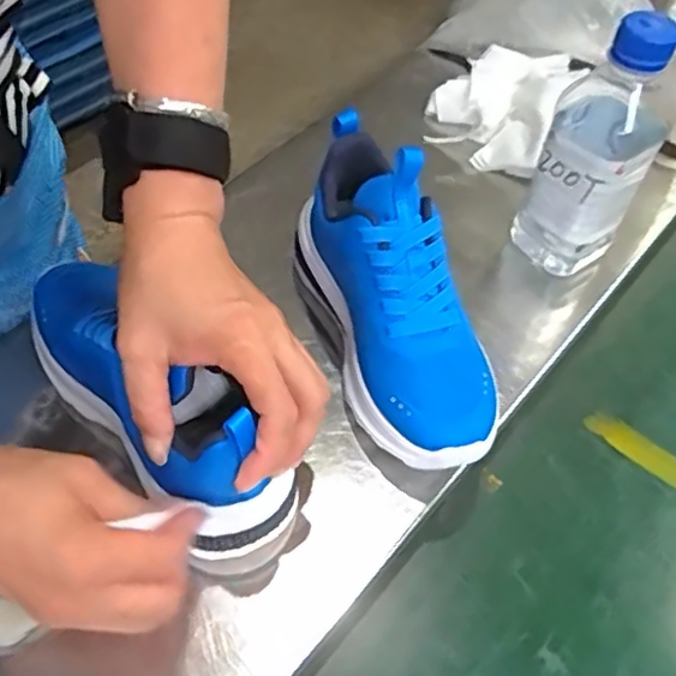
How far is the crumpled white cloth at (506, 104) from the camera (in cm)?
58.1
